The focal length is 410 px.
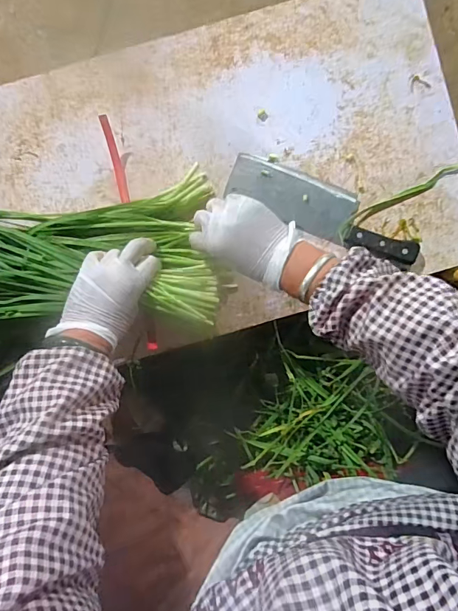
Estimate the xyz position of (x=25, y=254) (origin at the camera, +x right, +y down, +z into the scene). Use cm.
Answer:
(-25.0, -6.2, 50.6)

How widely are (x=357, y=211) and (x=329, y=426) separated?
0.320 meters

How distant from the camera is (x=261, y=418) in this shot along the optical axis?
0.661 meters

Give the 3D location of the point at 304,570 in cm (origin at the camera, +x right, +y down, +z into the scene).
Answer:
(4.9, 17.1, 26.4)

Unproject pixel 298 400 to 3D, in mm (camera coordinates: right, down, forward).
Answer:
(107, 147, 635)

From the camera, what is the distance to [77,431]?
1.216 feet

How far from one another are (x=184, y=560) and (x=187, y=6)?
1015 mm

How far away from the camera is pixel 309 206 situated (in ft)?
1.837

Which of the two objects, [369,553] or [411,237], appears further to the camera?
[411,237]

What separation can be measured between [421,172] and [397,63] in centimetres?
14.8

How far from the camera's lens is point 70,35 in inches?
36.04

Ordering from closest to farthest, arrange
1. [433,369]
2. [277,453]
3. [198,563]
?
[433,369], [198,563], [277,453]

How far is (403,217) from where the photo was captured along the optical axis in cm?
57.1

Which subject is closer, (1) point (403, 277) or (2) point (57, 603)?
(2) point (57, 603)

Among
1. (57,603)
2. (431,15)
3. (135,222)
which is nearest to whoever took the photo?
(57,603)

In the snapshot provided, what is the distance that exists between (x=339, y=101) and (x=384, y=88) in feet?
0.206

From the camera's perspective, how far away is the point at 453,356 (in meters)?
0.342

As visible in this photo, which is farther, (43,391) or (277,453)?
(277,453)

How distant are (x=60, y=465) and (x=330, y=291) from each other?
0.298m

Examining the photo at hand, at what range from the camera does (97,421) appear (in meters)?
0.392

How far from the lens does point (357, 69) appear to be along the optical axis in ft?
1.839

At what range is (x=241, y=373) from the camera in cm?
66.9

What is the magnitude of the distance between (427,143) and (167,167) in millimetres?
356
